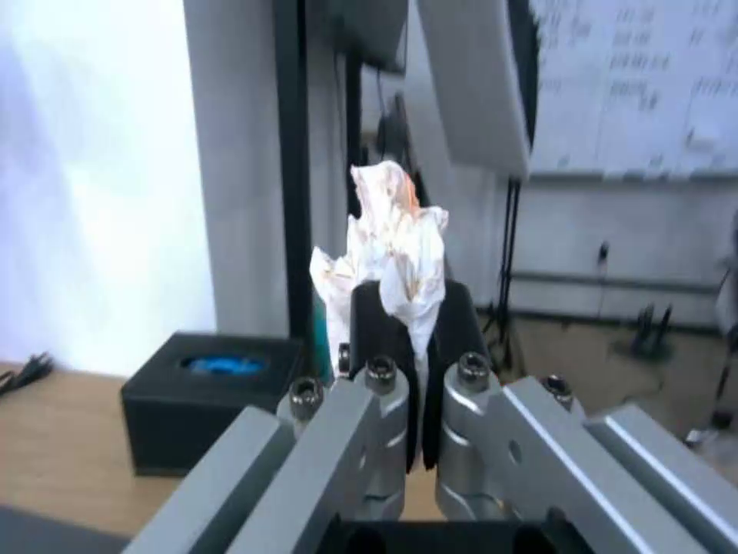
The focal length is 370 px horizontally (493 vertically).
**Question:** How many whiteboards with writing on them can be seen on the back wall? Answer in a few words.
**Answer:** One whiteboard.

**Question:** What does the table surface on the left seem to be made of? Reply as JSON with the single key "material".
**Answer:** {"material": "wood"}

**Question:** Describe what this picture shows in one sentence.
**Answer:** A metal gripper with black fingertips holds a crumpled white tissue or piece of paper above a wooden table with a black box on it, in a room with stands and a whiteboard in the background.

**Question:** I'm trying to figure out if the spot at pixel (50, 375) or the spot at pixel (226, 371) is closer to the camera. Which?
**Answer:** The spot at pixel (226, 371).

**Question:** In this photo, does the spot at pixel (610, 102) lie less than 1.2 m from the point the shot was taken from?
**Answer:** No.

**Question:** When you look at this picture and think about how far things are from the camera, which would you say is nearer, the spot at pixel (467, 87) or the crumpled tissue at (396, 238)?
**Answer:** The crumpled tissue at (396, 238).

